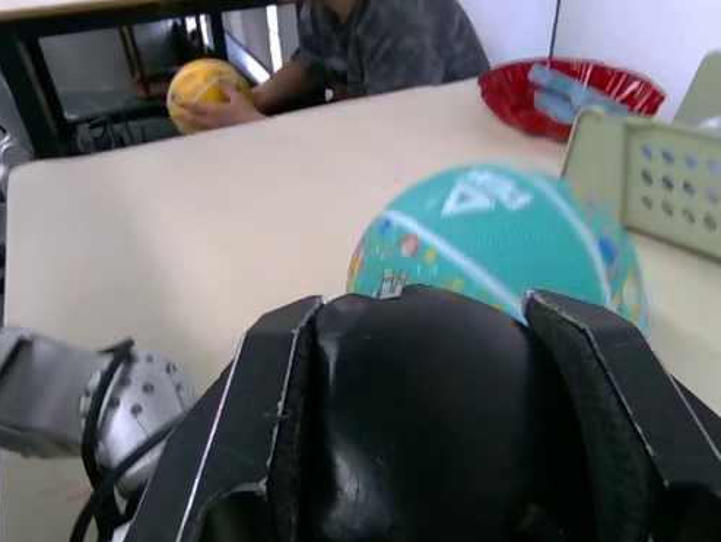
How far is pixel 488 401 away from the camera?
7.1 centimetres

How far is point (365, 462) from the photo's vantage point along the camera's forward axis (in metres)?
0.067

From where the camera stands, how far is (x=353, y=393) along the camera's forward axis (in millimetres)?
72

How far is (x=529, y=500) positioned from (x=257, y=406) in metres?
0.033

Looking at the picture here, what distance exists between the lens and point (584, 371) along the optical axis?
69 mm

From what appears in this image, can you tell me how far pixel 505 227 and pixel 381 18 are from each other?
92.8 centimetres

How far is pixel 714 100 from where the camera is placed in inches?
25.87

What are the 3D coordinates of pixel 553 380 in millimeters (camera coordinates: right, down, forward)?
(27, 15, 77)

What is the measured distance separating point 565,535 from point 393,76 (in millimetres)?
1085

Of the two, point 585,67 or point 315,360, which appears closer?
point 315,360

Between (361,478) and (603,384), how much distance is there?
0.030 meters

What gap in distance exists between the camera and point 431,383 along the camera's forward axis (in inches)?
2.83

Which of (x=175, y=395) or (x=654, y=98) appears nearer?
(x=175, y=395)

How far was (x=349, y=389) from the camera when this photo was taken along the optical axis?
0.072m

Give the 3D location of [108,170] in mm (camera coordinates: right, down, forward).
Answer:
(-328, -131, 740)

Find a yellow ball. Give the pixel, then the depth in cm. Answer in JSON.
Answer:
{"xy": [206, 84], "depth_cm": 122.4}

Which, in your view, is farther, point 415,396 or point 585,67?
point 585,67

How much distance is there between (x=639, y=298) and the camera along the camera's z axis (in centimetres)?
29.7
